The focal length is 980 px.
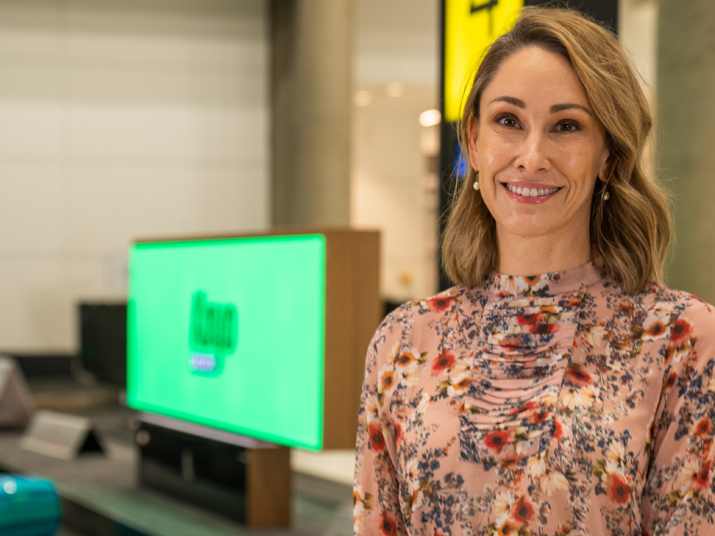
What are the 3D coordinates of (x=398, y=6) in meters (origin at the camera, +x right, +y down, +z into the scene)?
(0.36, -2.27, 8.48)

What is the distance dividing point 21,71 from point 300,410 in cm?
648

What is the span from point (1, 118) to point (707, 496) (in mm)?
7716

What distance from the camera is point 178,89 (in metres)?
8.30

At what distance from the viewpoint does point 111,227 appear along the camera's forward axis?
8.16 metres

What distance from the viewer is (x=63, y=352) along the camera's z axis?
26.5 ft

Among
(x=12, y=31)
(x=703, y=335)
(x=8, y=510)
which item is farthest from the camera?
(x=12, y=31)

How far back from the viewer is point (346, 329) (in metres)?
2.20

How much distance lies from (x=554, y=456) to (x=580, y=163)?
1.06 feet

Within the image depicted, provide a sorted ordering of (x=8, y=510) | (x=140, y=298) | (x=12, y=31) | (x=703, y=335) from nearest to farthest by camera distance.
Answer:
(x=703, y=335) < (x=8, y=510) < (x=140, y=298) < (x=12, y=31)

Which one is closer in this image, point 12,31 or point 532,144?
point 532,144

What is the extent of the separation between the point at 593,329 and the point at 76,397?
18.6ft

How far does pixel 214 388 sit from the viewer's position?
2635 millimetres

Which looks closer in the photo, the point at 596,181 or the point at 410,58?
the point at 596,181

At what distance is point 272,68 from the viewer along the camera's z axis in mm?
8490

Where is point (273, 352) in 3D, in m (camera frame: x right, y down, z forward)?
(-0.21, 0.21, 2.40)

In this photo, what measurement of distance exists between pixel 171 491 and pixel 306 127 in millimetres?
5070

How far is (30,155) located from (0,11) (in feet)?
3.87

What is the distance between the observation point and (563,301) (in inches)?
44.2

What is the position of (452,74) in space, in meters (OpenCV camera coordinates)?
(0.27, -0.55, 2.77)

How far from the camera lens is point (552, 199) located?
109 cm

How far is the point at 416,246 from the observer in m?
9.86
